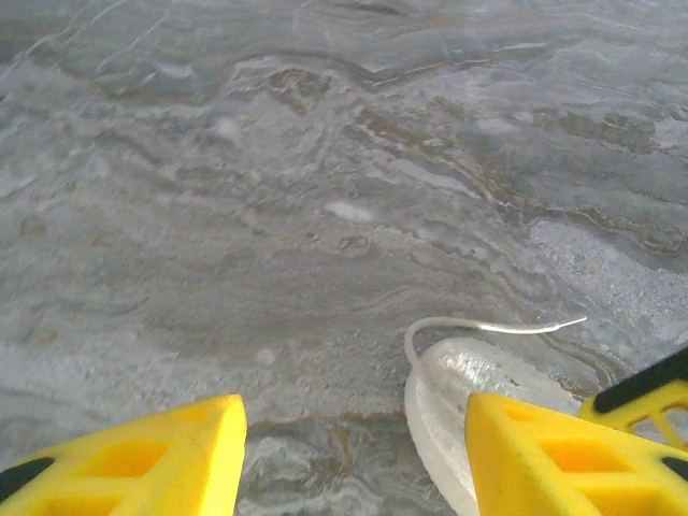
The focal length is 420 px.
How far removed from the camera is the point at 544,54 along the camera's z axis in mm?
403

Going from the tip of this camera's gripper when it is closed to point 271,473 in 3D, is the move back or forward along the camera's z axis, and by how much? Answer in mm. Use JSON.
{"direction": "forward", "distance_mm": 131}

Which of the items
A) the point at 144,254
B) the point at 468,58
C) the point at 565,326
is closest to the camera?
the point at 144,254

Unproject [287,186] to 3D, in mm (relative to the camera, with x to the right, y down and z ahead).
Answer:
(-44, -51, 299)

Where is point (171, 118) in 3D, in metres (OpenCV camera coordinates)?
(-0.131, -0.103, 0.308)

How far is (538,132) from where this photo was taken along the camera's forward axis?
1.174 feet

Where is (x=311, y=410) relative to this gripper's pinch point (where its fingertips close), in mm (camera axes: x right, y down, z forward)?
(-23, 51, 147)

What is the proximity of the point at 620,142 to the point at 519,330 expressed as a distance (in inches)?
8.49

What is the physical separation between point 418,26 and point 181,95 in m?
0.226

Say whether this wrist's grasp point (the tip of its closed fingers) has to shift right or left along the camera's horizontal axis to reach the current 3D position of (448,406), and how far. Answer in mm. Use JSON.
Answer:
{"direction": "right", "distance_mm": 51}

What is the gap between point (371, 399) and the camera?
248mm

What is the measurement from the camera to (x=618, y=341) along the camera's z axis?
28.7 cm

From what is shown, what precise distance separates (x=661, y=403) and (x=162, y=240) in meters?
0.262

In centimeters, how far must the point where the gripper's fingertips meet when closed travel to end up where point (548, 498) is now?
4.5

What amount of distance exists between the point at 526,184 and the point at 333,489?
0.259 metres

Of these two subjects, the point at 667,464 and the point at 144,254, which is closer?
the point at 667,464

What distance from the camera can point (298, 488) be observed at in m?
0.223

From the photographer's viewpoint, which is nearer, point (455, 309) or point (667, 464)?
point (667, 464)

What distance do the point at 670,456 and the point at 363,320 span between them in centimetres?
20.8

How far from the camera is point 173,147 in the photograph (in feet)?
0.978

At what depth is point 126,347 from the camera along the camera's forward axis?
9.41 inches

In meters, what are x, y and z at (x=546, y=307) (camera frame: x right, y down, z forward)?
(0.136, 0.034, 0.289)

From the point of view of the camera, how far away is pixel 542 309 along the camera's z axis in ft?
0.947

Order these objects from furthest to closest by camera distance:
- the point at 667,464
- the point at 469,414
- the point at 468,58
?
the point at 468,58
the point at 469,414
the point at 667,464

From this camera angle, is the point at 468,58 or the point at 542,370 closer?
the point at 542,370

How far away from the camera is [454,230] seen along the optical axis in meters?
0.305

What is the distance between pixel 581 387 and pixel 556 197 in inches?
5.75
